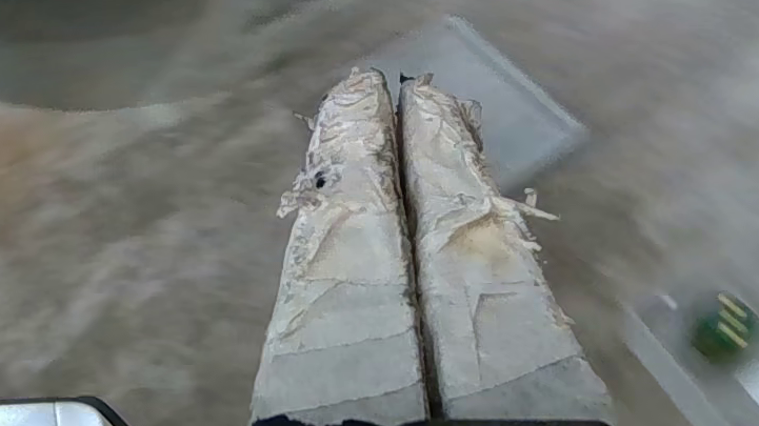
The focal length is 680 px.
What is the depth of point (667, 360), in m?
0.656
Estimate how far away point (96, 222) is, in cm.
86.3
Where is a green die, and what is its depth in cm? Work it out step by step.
Position in the image: (723, 327)
Edge pixels: (704, 357), (745, 305)
Size in the image = √((745 - 704)² + (357 - 305)²) = 66 px
Physical size ≈ 6.7 cm
Distance = focal length · physical size / size in the image = 680 · 6.7 / 66 = 69.0 cm
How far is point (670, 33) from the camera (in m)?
0.883
